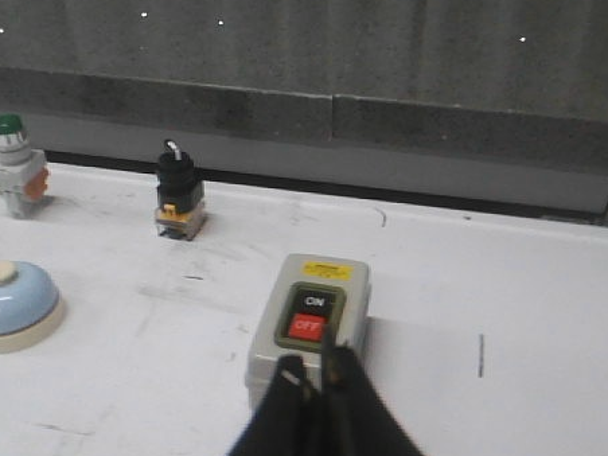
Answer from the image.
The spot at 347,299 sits 39 cm from the camera.
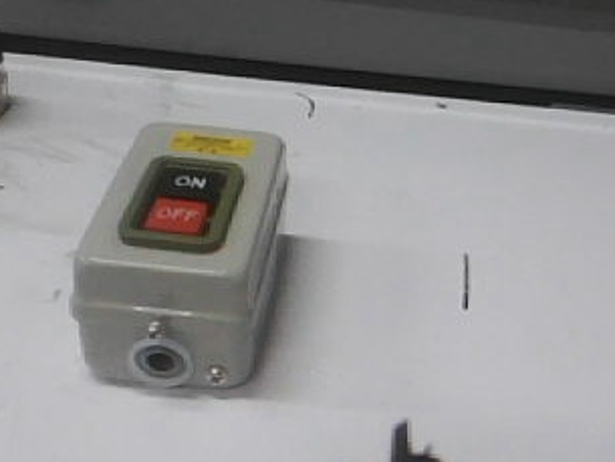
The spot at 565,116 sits 51 cm from the camera.
